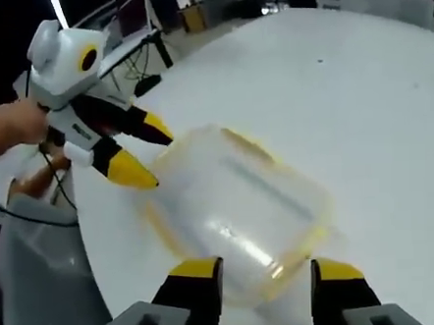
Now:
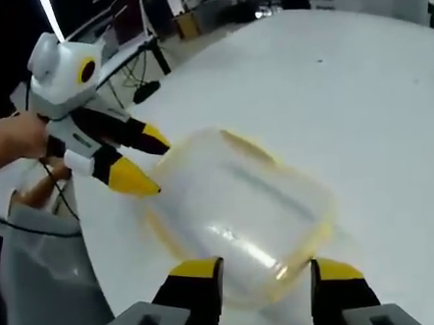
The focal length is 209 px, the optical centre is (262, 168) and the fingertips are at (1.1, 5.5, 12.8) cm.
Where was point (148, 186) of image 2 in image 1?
[147, 179]
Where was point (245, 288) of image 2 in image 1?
[242, 286]
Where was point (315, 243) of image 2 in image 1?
[311, 242]
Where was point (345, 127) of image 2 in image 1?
[342, 128]
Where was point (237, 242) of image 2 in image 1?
[234, 239]
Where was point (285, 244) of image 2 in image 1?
[282, 243]
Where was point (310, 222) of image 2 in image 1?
[309, 221]
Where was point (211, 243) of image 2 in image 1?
[210, 242]
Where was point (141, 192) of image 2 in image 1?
[140, 184]
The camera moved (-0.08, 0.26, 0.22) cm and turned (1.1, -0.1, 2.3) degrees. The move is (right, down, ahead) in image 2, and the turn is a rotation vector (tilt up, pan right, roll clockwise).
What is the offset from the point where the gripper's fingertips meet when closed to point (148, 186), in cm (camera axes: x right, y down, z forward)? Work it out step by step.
Match in image 1: (147, 179)
Lens distortion: too large to triangulate
Estimated depth: about 16.3 cm
Right of the camera: about -10.0 cm
Down from the camera: about 1.6 cm
Offset = (right, down, depth) - fingertips = (-10.0, 1.6, 16.3) - (1.1, 5.5, 12.8) = (-11.1, -3.9, 3.5) cm
Would closing now pinch that exact spot? no
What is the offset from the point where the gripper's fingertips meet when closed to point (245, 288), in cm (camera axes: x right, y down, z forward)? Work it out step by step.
Match in image 1: (242, 286)
Lens distortion: too large to triangulate
Estimated depth: about 16.2 cm
Right of the camera: about -1.5 cm
Down from the camera: about 10.6 cm
Offset = (right, down, depth) - fingertips = (-1.5, 10.6, 16.2) - (1.1, 5.5, 12.8) = (-2.6, 5.1, 3.4) cm
Would closing now pinch that exact spot? no
